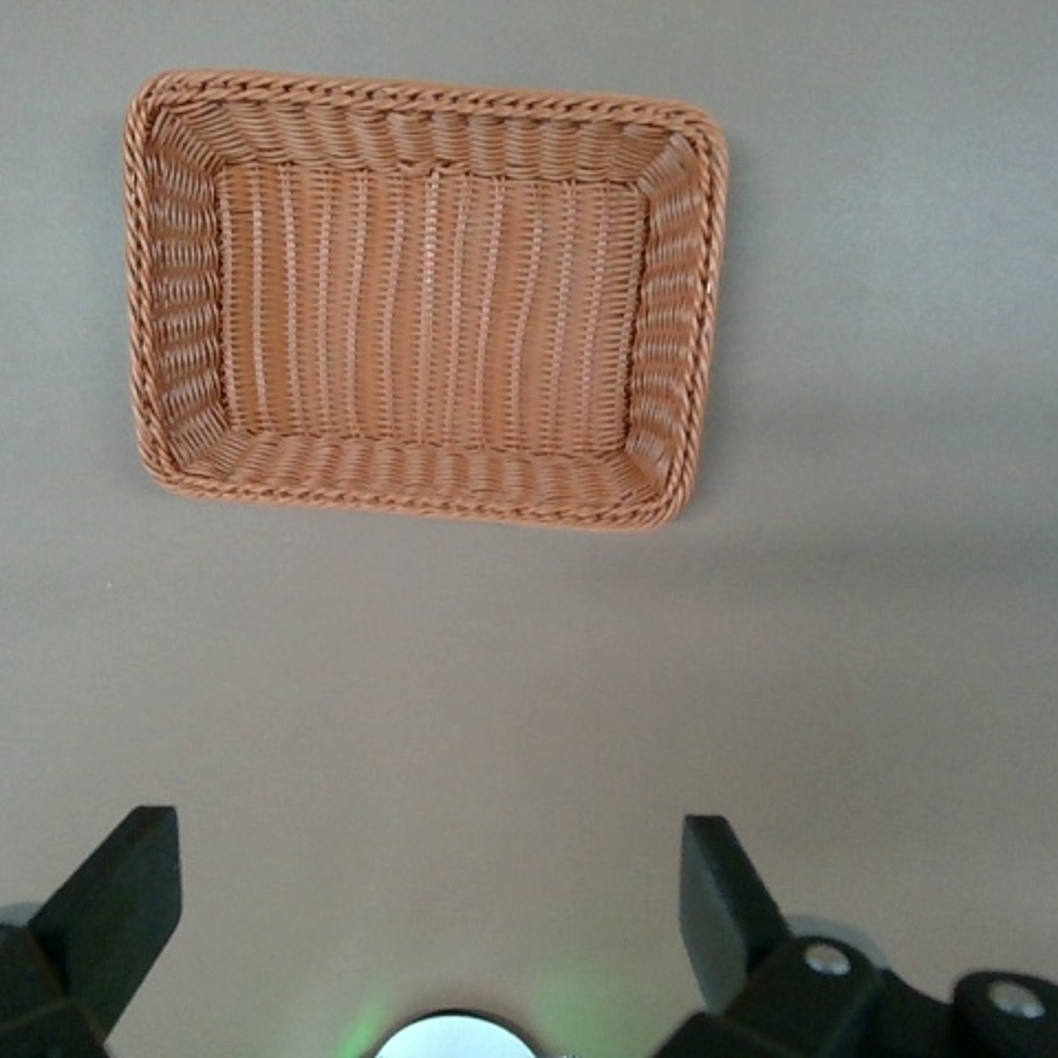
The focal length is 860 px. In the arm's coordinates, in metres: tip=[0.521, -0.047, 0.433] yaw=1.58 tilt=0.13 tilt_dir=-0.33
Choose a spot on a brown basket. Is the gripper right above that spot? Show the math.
Brown basket: at (422, 298)
Where the gripper would land: (494, 511)
Error right in the image ≈ -0.046 m
Error up in the image ≈ 0.132 m
Image right, in the arm's axes = (cos(yaw), sin(yaw)) = (cos(1.58), sin(1.58)) = (-0.009, 1.000)
Image up, in the arm's axes = (-sin(yaw), cos(yaw)) = (-1.000, -0.009)
Move = error right × image right + error up × image up = -0.046 × (-0.009, 1.000) + 0.132 × (-1.000, -0.009) = (-0.132, -0.047) m
Goal = tip + move = (0.521, -0.047) + (-0.132, -0.047) = (0.389, -0.094) m
Distance to move = √((-0.132)² + (-0.047)²) = 0.140 m
Lined up (within 0.02 m)? 0.140 ≥ 0.02, so no
